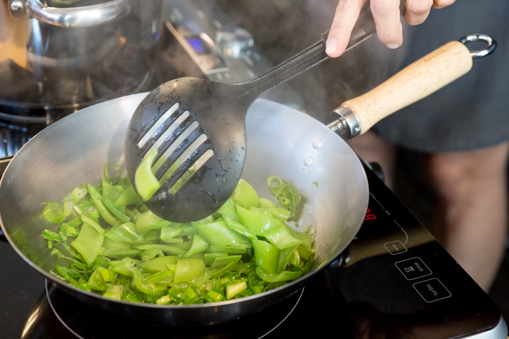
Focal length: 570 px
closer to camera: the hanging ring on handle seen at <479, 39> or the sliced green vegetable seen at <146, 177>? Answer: the sliced green vegetable
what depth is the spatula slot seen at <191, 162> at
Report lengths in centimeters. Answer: roughly 40.0 centimetres
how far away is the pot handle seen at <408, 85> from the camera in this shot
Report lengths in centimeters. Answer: roughly 46.1 centimetres
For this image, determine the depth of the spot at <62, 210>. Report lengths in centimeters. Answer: roughly 44.4 centimetres
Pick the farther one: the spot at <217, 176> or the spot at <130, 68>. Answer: the spot at <130, 68>
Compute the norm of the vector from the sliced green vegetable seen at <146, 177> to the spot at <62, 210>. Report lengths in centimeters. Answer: roughly 9.2 centimetres
